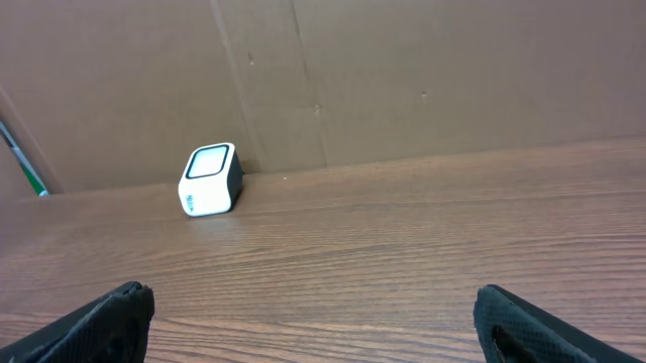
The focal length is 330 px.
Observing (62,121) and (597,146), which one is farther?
(62,121)

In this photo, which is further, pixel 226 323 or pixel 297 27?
pixel 297 27

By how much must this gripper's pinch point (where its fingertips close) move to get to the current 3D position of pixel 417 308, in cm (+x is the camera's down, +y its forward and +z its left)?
(8.7, 21.6, -9.3)

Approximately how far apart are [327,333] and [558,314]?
0.658ft

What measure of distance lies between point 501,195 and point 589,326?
0.217 meters

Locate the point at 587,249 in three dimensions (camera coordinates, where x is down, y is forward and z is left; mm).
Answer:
(72, 334, -276)

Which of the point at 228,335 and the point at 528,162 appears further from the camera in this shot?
the point at 528,162

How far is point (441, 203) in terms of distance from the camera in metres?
0.465

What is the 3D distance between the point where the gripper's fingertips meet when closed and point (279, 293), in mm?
289

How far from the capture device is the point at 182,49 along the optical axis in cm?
61.9

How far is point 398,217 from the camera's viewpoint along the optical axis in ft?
1.491

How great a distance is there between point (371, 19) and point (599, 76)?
359 millimetres

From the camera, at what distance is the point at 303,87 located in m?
0.603

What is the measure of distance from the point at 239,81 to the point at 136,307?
1.937 ft

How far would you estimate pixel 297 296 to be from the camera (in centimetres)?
35.6

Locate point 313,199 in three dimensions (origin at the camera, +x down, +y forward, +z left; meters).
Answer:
(0.032, 0.550, 0.011)

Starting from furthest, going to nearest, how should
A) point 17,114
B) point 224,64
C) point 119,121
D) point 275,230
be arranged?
point 17,114 → point 119,121 → point 224,64 → point 275,230

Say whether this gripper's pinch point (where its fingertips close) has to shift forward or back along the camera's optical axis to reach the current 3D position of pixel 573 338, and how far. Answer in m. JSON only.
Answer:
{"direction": "back", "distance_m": 0.033}

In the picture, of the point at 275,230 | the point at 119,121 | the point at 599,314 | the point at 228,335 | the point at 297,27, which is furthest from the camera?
the point at 119,121

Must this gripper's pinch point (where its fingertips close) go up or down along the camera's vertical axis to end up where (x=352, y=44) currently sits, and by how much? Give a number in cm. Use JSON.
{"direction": "up", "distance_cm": 26.4}

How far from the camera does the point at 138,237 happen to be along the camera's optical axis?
0.551 meters

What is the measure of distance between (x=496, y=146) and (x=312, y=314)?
0.450 m

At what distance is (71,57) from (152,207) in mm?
366

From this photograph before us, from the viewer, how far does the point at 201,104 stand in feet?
2.185

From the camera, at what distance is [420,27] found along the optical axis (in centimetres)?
51.7

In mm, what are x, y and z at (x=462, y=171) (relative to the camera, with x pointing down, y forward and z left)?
(-14, 535, -234)

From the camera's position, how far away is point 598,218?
0.373 meters
